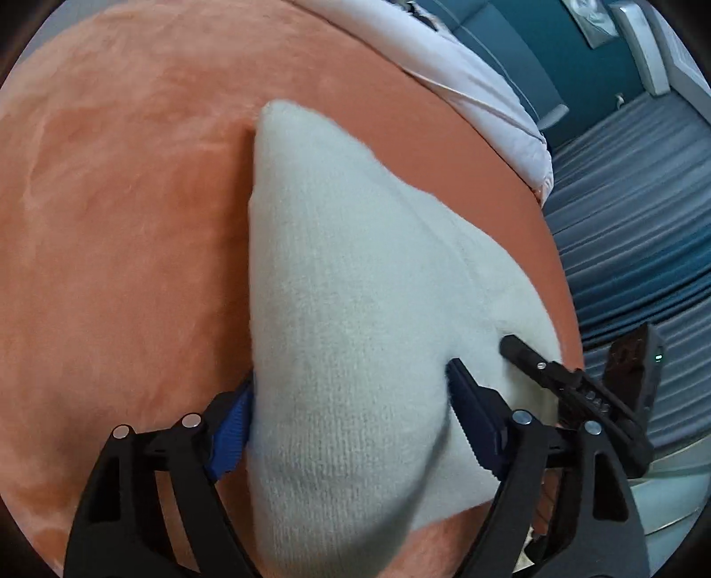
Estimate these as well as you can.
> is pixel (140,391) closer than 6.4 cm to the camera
no
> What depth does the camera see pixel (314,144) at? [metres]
about 0.149 m
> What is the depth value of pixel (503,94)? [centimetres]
about 80.9 cm
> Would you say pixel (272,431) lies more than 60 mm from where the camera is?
yes
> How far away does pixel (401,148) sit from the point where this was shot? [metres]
about 0.337 m
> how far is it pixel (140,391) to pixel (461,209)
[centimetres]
about 42.7 cm
